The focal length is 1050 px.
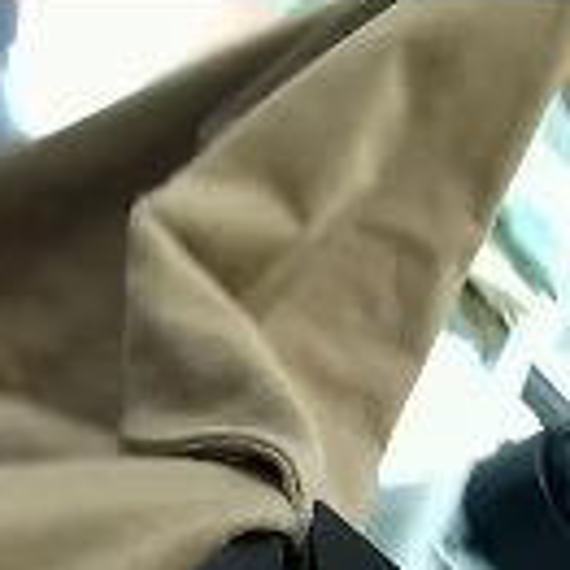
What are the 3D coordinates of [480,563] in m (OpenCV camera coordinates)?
(0.133, 0.189, 0.695)

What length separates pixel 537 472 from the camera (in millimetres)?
666

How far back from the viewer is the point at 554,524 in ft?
2.16

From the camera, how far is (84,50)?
70.1 centimetres

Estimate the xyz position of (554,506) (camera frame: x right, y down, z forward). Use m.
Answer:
(0.173, 0.142, 0.660)

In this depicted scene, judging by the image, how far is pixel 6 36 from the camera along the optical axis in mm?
672

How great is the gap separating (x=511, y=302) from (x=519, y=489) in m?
0.23

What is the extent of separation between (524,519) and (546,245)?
0.27m

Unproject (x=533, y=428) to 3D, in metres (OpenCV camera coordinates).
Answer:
(0.200, 0.115, 0.833)

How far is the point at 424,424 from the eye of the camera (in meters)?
0.76

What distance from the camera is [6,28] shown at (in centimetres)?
67.6

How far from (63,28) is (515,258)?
1.318 ft

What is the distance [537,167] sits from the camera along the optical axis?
863mm

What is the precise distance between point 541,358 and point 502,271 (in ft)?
0.26

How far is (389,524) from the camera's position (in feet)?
2.27

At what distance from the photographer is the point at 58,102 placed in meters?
0.67
